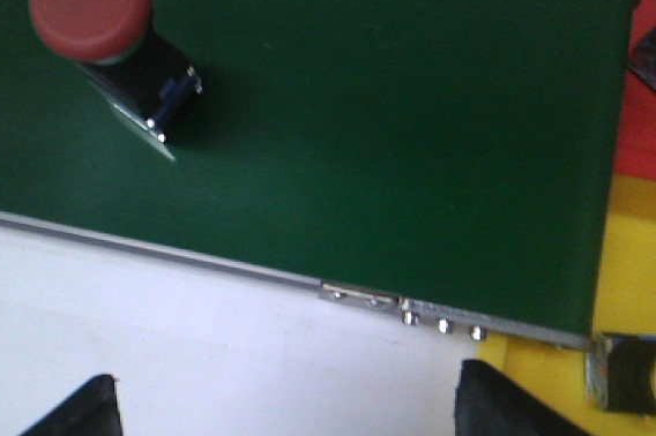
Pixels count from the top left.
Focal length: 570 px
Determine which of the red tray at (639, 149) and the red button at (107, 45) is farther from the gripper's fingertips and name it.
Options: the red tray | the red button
the red tray
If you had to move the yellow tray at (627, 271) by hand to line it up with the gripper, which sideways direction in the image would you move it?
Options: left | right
left
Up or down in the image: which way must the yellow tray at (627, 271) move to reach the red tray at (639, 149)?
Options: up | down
up
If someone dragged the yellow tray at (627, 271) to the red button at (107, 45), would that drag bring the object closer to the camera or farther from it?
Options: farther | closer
closer
